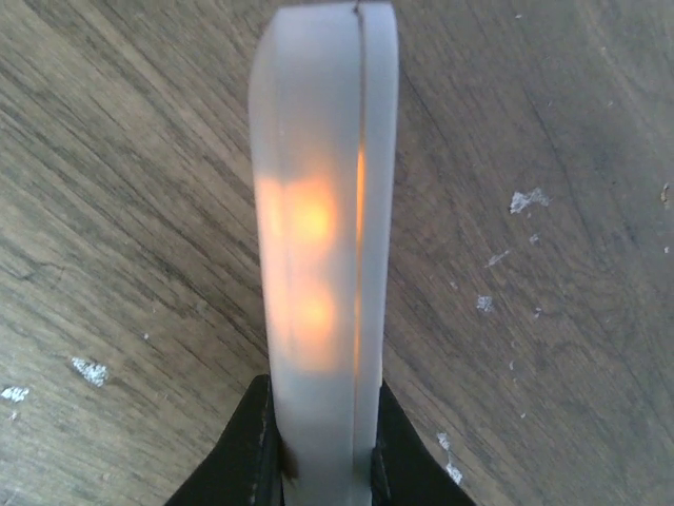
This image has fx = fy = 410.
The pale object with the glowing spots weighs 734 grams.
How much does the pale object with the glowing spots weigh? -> 734 grams
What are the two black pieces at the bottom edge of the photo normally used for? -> They are used for gripping and holding objects.
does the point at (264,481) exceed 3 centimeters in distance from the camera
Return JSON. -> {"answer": true}
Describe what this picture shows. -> A long, pale, translucent object with two orange glowing spots inside stands out between black gripper fingers, above a worn brown wood-grain surface with light chips.
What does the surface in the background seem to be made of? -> Wood, or a wood-look material
